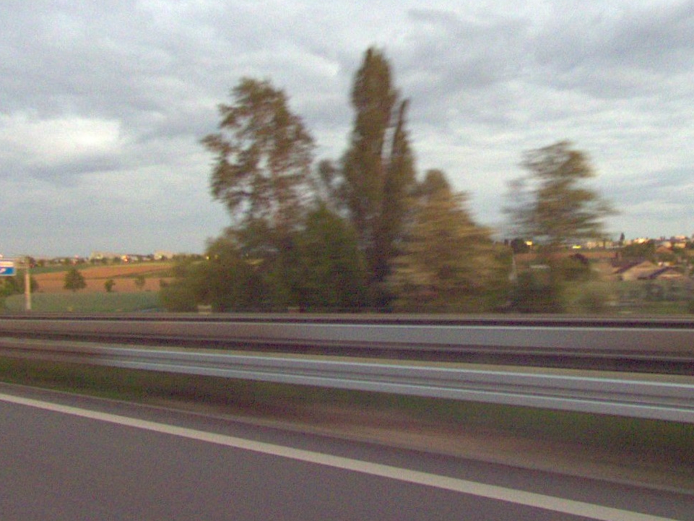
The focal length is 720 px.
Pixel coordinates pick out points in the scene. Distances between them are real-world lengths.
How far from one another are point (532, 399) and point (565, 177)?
59.4 m

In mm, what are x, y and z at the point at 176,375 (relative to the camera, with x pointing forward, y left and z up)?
(11500, 2666, -1770)

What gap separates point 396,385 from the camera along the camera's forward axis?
7606mm

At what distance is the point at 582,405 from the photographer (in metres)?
6.13

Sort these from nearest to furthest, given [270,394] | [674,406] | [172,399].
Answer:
[674,406] → [270,394] → [172,399]

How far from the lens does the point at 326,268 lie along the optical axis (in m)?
70.1

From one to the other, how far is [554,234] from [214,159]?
39015 mm

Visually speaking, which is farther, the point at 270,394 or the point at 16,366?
the point at 16,366

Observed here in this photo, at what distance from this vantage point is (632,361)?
29.3 feet

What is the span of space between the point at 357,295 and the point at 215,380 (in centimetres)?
6248

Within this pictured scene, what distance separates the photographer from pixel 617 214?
62.4 metres

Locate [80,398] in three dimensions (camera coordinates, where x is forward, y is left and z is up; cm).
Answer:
(1173, 423, -215)

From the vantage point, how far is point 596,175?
67.8 m

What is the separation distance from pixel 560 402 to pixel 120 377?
9.86m

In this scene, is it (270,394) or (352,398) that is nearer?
(352,398)

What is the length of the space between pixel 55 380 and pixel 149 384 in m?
2.78

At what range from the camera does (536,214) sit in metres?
61.4

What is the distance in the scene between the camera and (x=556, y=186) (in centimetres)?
6353

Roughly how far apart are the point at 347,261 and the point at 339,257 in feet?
6.91

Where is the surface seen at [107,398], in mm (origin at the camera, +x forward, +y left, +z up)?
(11420, 3710, -2094)

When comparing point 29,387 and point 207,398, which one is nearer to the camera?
point 207,398

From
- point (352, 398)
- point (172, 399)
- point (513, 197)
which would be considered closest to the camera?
point (352, 398)

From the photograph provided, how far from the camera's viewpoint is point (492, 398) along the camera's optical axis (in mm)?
6771
